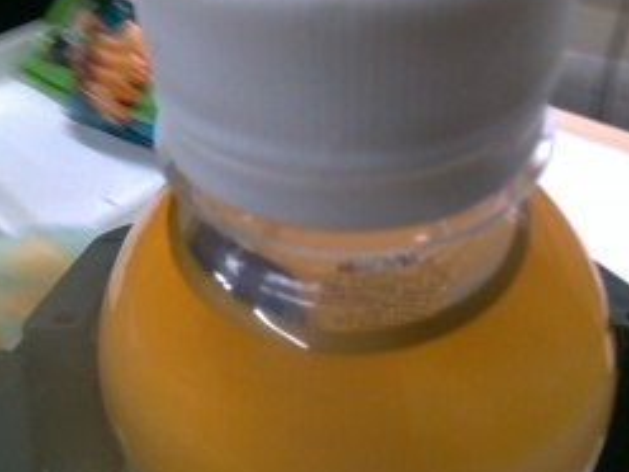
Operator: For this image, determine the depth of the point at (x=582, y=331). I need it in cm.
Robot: Roughly 7 centimeters.
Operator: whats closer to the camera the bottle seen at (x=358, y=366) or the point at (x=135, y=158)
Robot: The bottle seen at (x=358, y=366).
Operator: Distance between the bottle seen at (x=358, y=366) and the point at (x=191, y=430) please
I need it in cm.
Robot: Roughly 2 centimeters.
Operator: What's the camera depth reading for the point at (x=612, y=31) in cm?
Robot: Roughly 133 centimeters.
